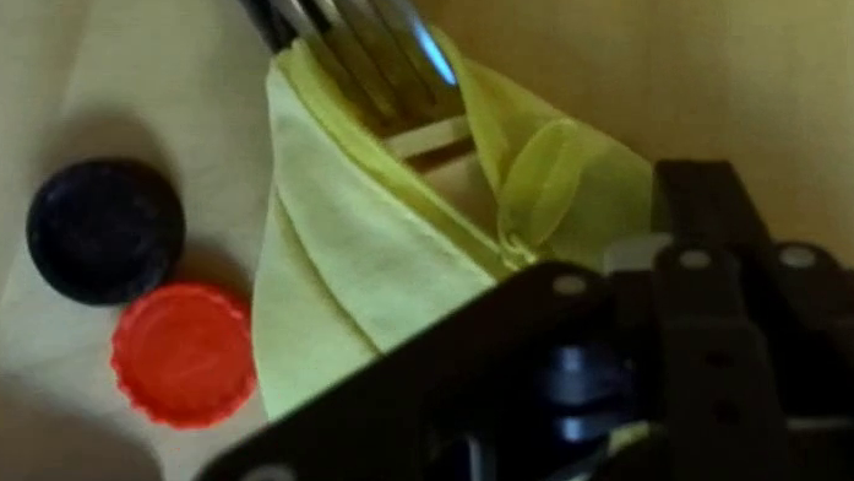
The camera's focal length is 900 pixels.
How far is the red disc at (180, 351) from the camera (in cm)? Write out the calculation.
True size ≈ 3.2 cm
Opposite edges: (174, 284), (188, 428)
Apparent size = √((188 − 174)² + (428 − 284)²) = 145 px
Distance = focal length × true size / apparent size = 900 × 3.2 / 145 = 19.9 cm
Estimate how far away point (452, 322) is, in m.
0.112
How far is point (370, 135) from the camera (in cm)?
16.0
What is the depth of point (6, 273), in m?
0.198
